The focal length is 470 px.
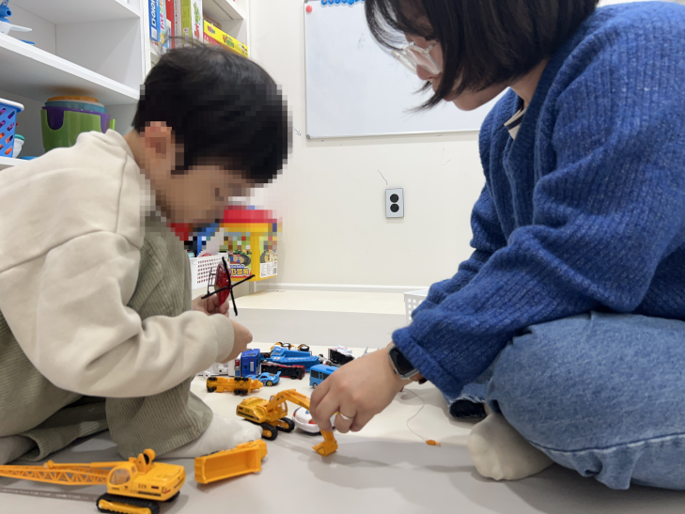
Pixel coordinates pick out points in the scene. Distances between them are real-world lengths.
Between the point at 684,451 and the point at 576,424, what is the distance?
9cm

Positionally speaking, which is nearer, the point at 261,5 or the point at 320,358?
the point at 320,358

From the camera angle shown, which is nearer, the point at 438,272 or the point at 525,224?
the point at 525,224

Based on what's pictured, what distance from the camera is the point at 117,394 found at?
44cm

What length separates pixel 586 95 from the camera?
0.44 meters

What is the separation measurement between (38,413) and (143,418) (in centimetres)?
12

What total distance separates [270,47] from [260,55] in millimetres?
89

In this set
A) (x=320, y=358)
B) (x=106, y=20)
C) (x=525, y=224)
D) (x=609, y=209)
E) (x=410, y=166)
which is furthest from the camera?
(x=410, y=166)

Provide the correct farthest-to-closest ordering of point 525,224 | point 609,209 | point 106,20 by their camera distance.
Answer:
1. point 106,20
2. point 525,224
3. point 609,209

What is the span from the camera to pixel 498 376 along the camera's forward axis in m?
0.46

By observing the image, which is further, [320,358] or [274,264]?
[274,264]

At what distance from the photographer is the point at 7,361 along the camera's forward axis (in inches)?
20.0

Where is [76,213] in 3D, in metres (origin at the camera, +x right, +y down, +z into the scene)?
(-0.24, -0.04, 0.43)

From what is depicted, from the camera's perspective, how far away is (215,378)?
0.82 m

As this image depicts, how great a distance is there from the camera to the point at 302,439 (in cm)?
63

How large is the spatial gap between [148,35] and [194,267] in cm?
70

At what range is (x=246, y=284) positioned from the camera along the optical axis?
76.3 inches

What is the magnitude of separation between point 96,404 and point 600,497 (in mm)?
627

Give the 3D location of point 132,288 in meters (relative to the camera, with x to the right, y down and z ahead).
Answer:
(-0.21, 0.03, 0.47)

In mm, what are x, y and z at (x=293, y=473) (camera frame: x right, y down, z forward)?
(-56, 246, 533)

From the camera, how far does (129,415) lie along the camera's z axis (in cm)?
57

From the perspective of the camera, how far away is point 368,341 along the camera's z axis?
114 cm

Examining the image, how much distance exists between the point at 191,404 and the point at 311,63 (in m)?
1.72
